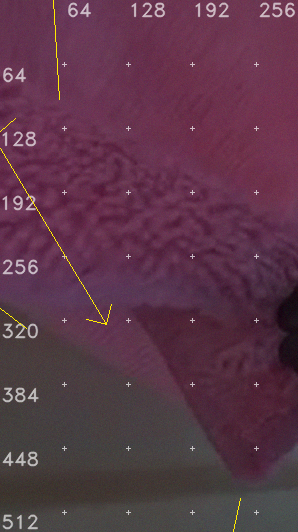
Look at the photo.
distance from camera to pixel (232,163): 19.0cm
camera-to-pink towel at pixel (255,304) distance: 12.6cm
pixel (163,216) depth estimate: 13.5cm
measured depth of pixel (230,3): 20.9cm
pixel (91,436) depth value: 16.8cm
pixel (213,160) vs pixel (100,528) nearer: pixel (100,528)
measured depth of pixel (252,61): 20.4cm
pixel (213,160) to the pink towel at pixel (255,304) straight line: 7.4cm
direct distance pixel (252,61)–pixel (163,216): 8.9cm
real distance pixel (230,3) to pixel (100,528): 15.8cm
